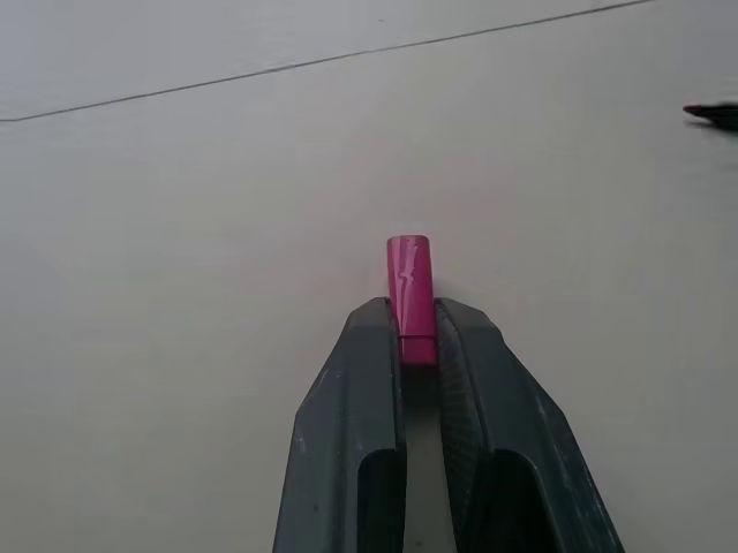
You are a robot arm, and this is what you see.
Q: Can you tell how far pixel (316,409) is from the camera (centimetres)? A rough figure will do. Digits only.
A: 7
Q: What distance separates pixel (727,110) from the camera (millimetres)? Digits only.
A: 138
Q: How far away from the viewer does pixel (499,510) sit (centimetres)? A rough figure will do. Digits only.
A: 6
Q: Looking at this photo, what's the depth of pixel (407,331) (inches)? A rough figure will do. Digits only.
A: 4
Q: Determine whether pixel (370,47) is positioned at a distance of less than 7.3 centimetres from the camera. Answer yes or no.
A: No
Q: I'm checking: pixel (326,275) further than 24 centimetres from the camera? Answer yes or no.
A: No
